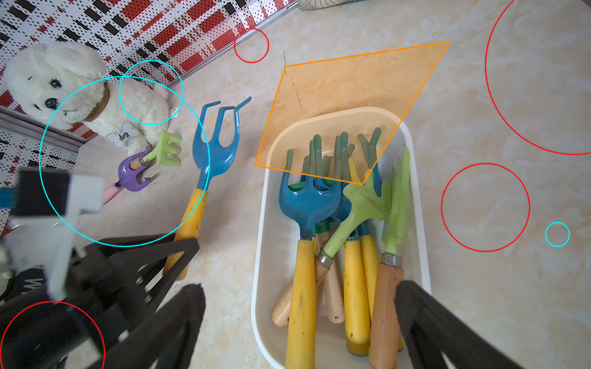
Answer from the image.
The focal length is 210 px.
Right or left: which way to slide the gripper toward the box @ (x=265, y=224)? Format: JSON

{"value": "left"}

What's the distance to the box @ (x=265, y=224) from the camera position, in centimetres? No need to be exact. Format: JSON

{"value_cm": 25}

